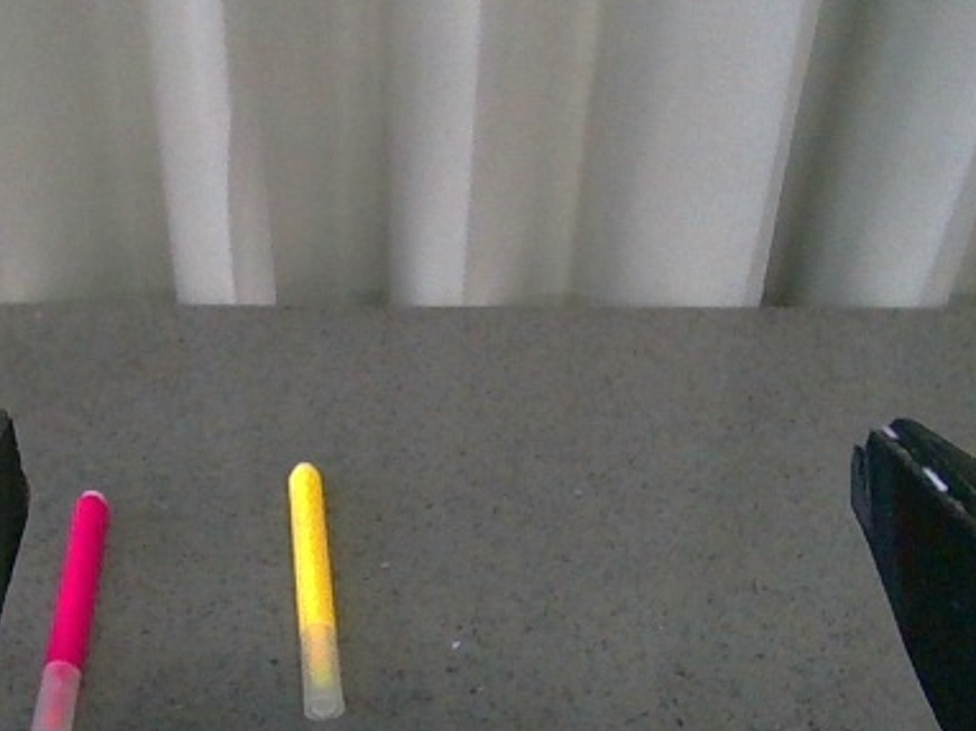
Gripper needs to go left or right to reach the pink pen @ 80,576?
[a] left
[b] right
a
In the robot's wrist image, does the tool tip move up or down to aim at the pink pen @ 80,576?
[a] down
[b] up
a
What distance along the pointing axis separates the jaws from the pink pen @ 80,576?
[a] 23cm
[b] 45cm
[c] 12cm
a
